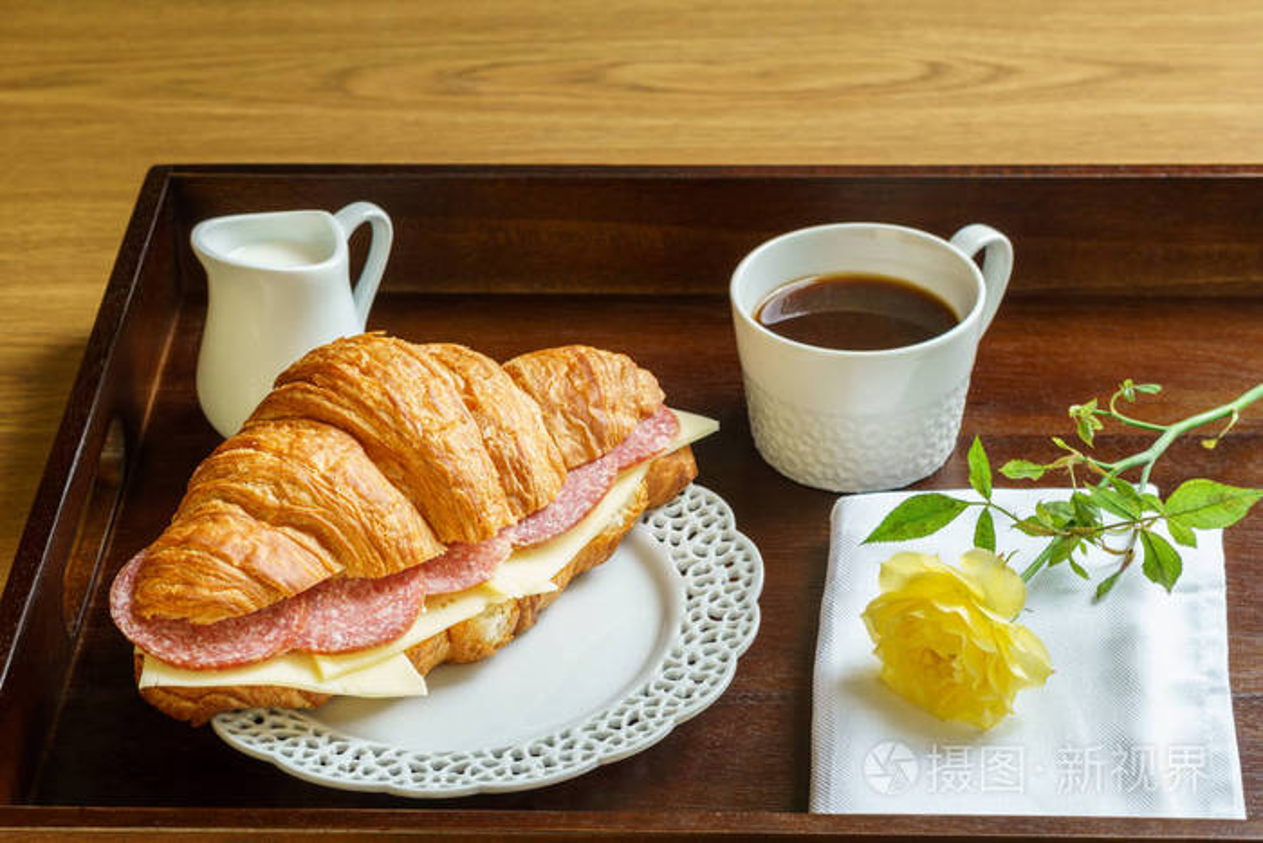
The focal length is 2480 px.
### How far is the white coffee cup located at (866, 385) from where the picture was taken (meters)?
0.73

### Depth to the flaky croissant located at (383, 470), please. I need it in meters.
0.71

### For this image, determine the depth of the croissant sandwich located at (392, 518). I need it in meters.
0.69

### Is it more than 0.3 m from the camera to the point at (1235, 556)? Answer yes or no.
yes

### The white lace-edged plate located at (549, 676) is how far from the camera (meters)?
0.70

